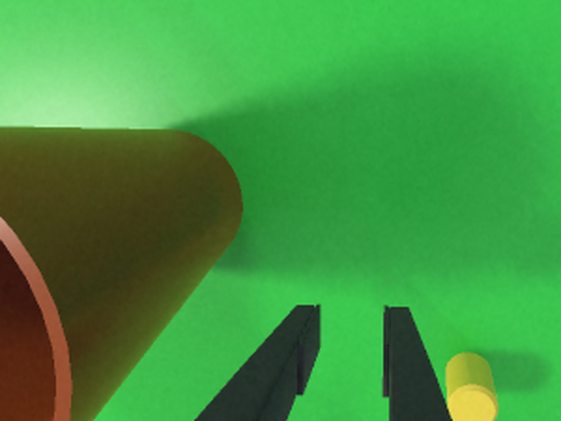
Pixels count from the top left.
Would you say pixel (541, 146) or pixel (277, 64) is farther from the camera?
Answer: pixel (277, 64)
How far away does the cylinder at (470, 391) sit from the point where this was shot, in centimeters? Roughly is fine.
Answer: 16 cm
Quick check: how far is pixel (277, 64) from the cylinder at (470, 391), in centimeters? Roughly is fine.
Answer: 14 cm
Tell me how far into the scene pixel (64, 236) sits, measured from the camera. Use centimeters. Roughly is fine.
Answer: 10 cm
